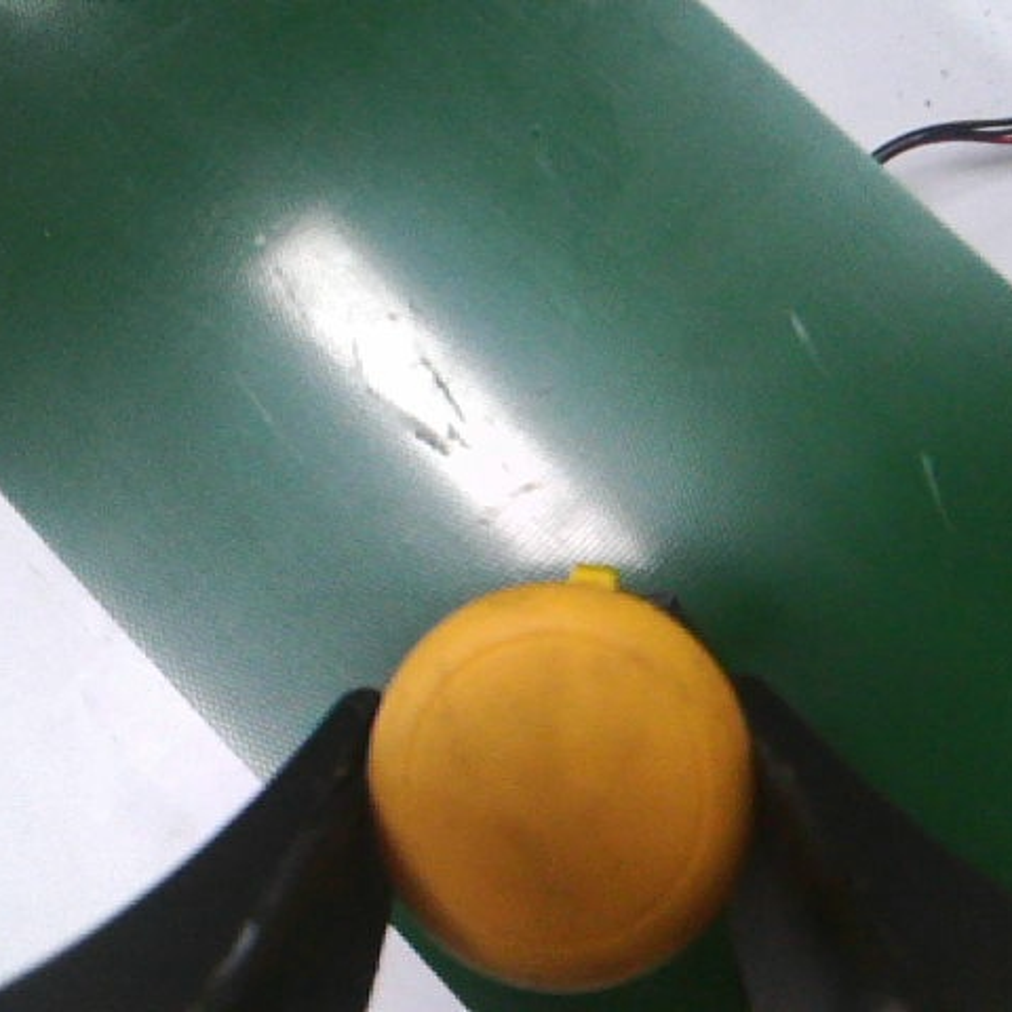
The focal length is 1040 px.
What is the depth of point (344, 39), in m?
0.188
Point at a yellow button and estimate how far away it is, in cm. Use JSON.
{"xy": [563, 779], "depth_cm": 9.3}
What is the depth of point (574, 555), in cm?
17.5
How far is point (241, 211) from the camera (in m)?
0.186
